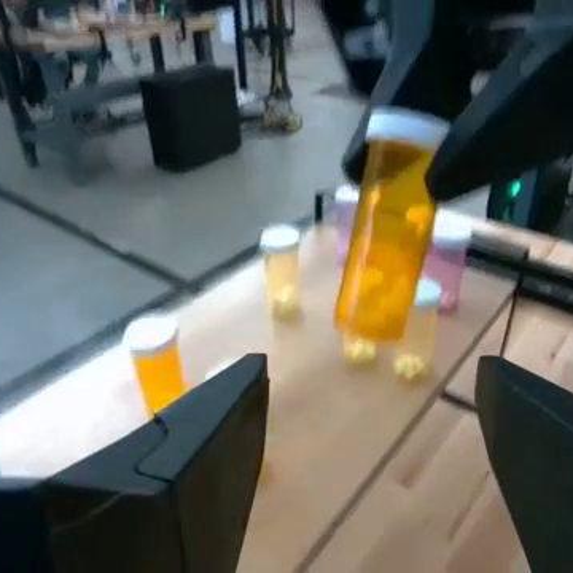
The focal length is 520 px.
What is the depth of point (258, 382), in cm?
9.2
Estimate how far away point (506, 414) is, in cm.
9.3
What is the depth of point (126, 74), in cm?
338.9
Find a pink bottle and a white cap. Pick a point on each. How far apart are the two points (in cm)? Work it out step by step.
Pink bottle: at (451, 236), depth ~ 35.3 cm
White cap: at (150, 333), depth ~ 26.1 cm
Gap across the image ~ 18.3 cm
Depth gap = 35.3 - 26.1 = 9.2 cm
Total distance = sqrt(gap across the image**2 + depth gap**2) = sqrt(18.3**2 + 9.2**2) = 20.5 cm
